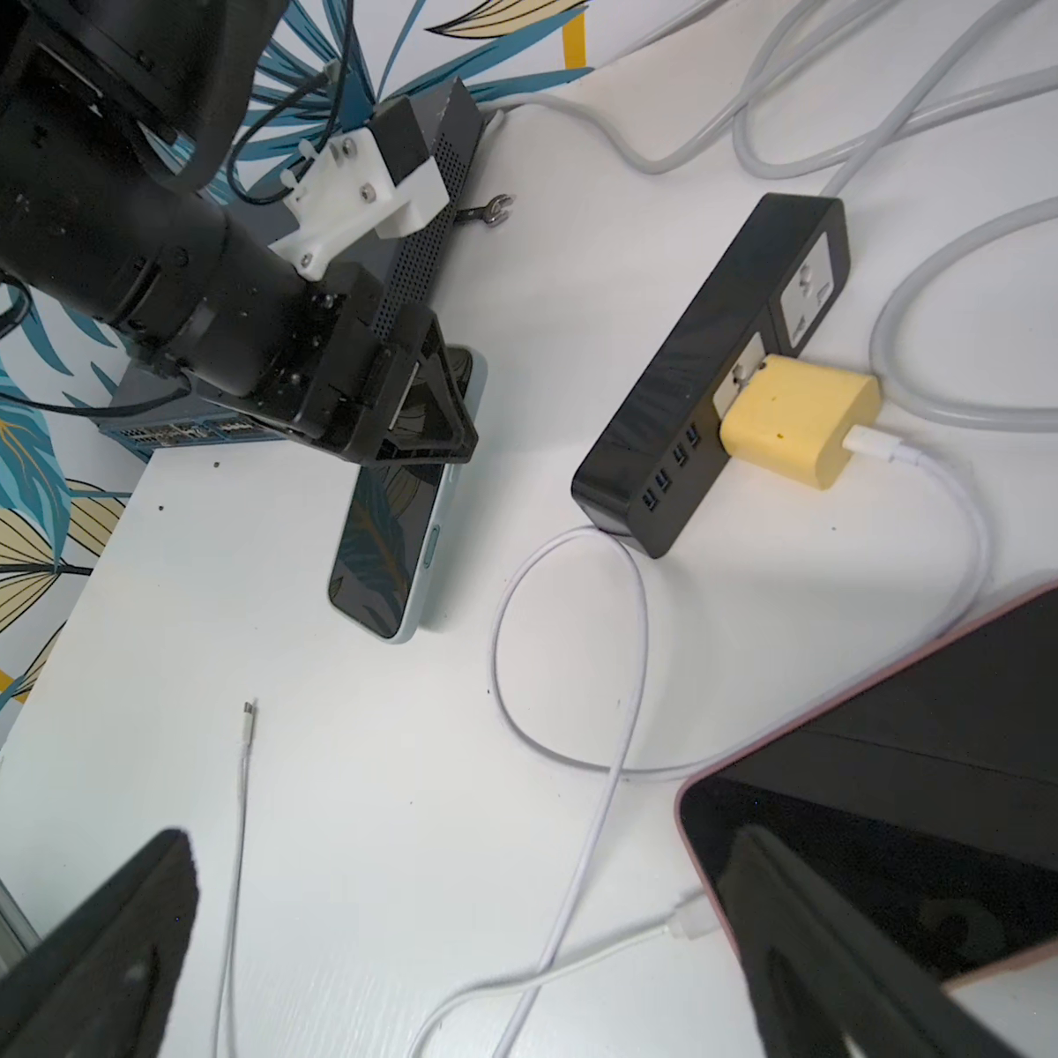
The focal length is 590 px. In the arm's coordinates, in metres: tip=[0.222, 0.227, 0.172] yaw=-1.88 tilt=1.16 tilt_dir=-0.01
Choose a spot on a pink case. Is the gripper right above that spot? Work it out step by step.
Pink case: at (1000, 778)
Where the gripper would land: (720, 919)
Gap right in the image ~ 0.089 m
Gap up in the image ~ 0.031 m
Image right, in the arm's axes = (cos(yaw), sin(yaw)) = (cos(-1.88), sin(-1.88)) = (-0.304, -0.953)
Image up, in the arm's axes = (-sin(yaw), cos(yaw)) = (0.953, -0.304)
Move = gap right * image right + gap up * image up = 0.089 * (-0.304, -0.953) + 0.031 * (0.953, -0.304) = (0.002, -0.094) m
Goal = tip + move = (0.222, 0.227) + (0.002, -0.094) = (0.224, 0.133) m
Length of the move = sqrt(0.002**2 + (-0.094)**2) = 0.094 m
Lined up (within 0.02 m)? 0.094 >= 0.02, so no
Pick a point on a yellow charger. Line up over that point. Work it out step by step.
Yellow charger: at (797, 430)
Where the gripper would land: (720, 919)
Gap right in the image ~ 0.073 m
Gap up in the image ~ 0.150 m
Image right, in the arm's axes = (cos(yaw), sin(yaw)) = (cos(-1.88), sin(-1.88)) = (-0.304, -0.953)
Image up, in the arm's axes = (-sin(yaw), cos(yaw)) = (0.953, -0.304)
Move = gap right * image right + gap up * image up = 0.073 * (-0.304, -0.953) + 0.150 * (0.953, -0.304) = (0.121, -0.115) m
Goal = tip + move = (0.222, 0.227) + (0.121, -0.115) = (0.343, 0.112) m
Length of the move = sqrt(0.121**2 + (-0.115)**2) = 0.167 m
Lined up before the move (within 0.02 m)? 0.167 >= 0.02, so no
